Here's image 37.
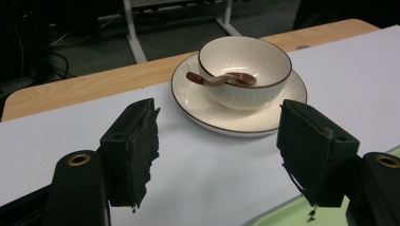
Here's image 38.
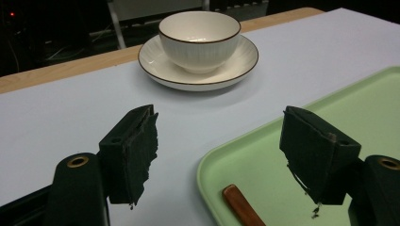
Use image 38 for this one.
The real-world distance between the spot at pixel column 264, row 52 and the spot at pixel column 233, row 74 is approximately 0.11 m.
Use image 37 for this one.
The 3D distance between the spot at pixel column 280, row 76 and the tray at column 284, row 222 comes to 0.16 m.
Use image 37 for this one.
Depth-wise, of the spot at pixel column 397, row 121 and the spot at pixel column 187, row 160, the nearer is the spot at pixel column 187, row 160.
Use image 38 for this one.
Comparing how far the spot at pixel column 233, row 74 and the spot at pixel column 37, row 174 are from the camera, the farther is the spot at pixel column 233, row 74.
